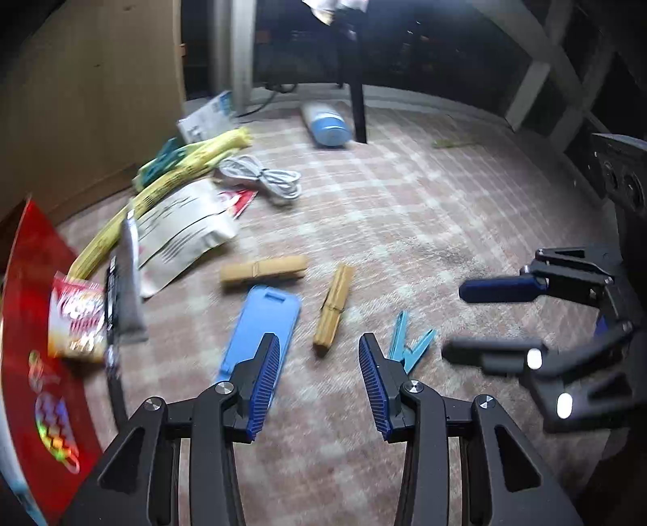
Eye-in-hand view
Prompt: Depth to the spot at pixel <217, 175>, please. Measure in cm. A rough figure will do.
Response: 21 cm

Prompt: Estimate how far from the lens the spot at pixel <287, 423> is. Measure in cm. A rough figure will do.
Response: 13 cm

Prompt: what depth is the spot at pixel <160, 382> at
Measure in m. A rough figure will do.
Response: 0.13 m

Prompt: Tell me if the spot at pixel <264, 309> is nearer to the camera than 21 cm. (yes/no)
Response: yes

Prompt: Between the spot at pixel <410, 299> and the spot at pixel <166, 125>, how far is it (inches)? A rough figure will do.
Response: 11 in

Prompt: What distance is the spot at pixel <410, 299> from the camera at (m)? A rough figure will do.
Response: 0.18 m

